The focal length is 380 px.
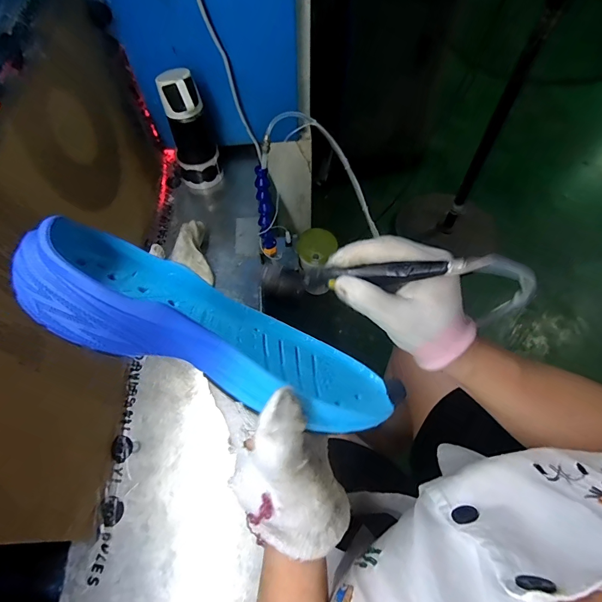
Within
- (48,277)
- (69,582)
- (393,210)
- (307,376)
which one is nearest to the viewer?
(48,277)

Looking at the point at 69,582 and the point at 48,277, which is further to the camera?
the point at 69,582

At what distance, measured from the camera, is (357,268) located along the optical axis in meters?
0.270

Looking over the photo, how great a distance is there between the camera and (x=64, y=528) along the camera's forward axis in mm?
404

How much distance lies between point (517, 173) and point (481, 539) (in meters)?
1.769

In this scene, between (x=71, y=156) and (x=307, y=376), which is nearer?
(x=307, y=376)

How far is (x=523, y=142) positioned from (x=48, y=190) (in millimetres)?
2047

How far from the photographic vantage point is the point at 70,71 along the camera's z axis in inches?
19.37

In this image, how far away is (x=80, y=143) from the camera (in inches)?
19.33

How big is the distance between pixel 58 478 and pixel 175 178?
557 mm

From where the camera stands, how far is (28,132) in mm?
407

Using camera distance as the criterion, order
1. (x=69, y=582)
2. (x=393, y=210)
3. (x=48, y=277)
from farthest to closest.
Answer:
(x=393, y=210) → (x=69, y=582) → (x=48, y=277)

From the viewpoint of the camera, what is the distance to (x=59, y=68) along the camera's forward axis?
0.468 metres

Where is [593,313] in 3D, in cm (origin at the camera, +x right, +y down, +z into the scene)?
(112.3, 4.7, 145.0)

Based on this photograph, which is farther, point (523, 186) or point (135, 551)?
point (523, 186)

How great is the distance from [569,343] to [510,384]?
136.2 centimetres

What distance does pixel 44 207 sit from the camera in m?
0.418

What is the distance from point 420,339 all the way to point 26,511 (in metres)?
0.401

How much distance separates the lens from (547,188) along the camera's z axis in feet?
5.290

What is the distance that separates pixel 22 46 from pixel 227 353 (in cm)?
44.6

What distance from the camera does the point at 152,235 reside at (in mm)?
667

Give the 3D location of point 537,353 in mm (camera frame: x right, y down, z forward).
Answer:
(799, 176, 1273)

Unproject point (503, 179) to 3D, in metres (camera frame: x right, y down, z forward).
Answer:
(0.869, -0.524, 1.626)
